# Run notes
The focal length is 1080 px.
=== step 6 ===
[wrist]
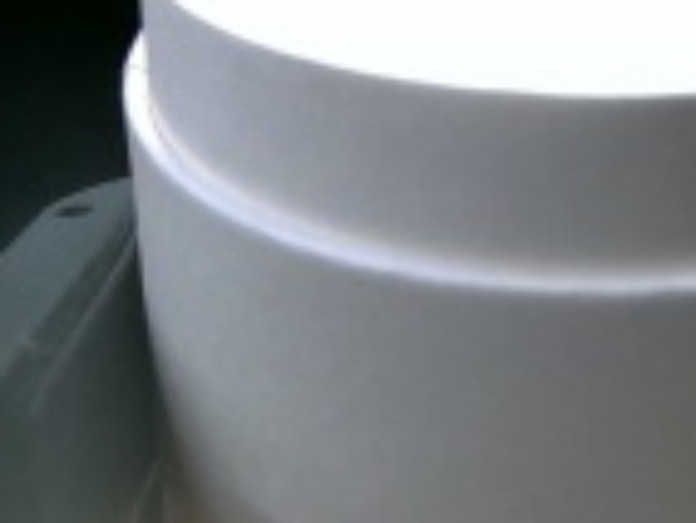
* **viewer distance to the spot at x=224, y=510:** 0.077m
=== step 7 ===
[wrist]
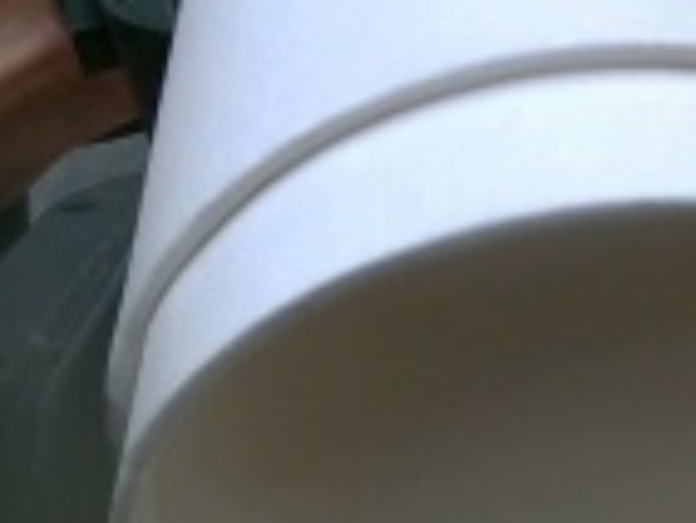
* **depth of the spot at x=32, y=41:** 0.313m
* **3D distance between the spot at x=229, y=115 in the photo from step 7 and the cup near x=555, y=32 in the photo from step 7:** 0.020m
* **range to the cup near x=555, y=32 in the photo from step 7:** 0.055m
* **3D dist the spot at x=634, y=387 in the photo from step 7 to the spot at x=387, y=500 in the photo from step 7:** 0.020m
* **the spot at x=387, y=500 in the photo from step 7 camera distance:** 0.079m
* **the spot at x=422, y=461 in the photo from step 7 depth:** 0.079m
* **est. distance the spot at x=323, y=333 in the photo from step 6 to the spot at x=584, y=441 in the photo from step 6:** 0.016m
